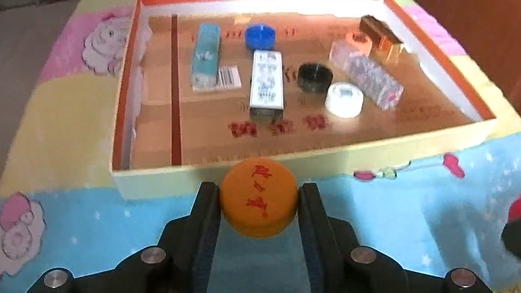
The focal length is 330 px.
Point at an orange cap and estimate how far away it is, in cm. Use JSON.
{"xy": [259, 190], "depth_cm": 11.8}
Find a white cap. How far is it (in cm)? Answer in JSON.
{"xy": [342, 103], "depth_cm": 25.3}
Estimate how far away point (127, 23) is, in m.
0.349
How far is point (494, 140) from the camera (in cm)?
26.0
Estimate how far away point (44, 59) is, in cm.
115.1
